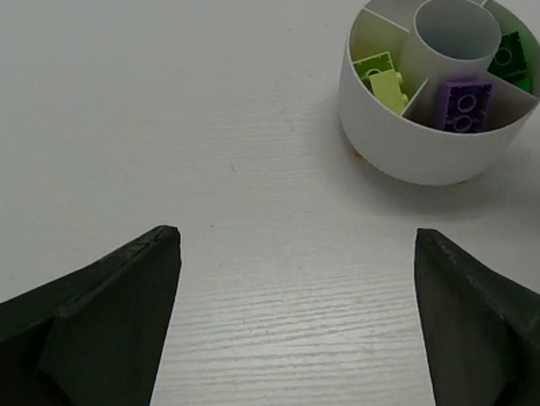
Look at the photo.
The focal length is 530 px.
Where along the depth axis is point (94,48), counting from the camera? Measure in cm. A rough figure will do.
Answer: 50cm.
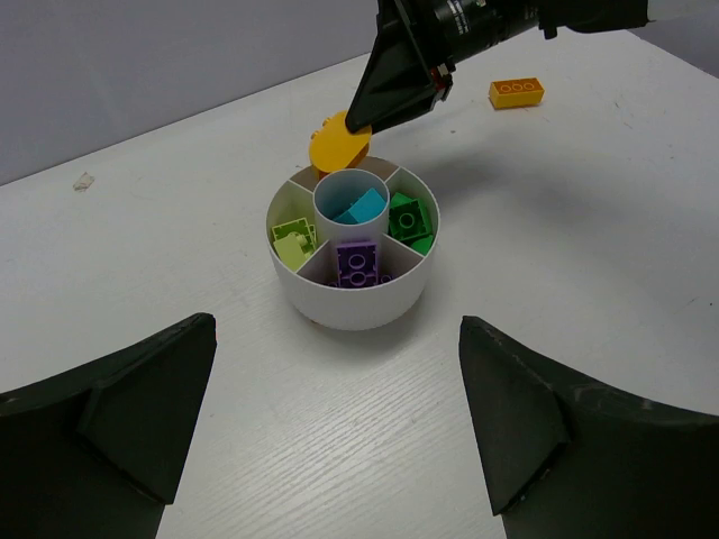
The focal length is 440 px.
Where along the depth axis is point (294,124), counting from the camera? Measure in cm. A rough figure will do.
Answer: 59cm.
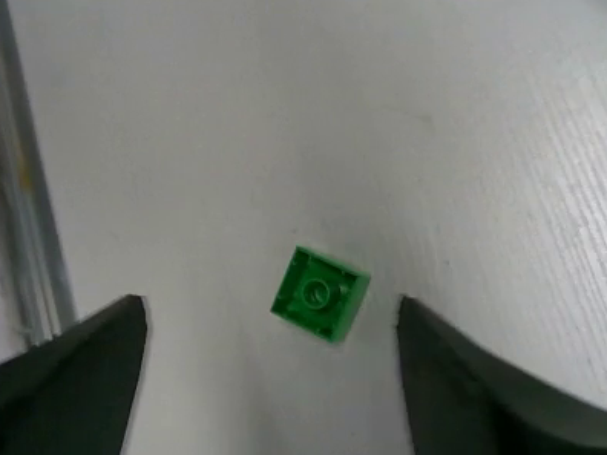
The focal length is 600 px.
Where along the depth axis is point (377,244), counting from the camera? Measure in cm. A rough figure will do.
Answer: 27cm.
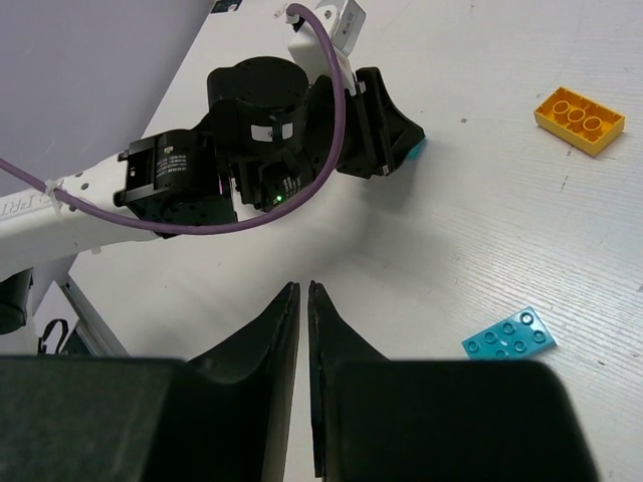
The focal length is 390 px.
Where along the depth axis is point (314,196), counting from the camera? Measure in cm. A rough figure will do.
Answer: 51cm.
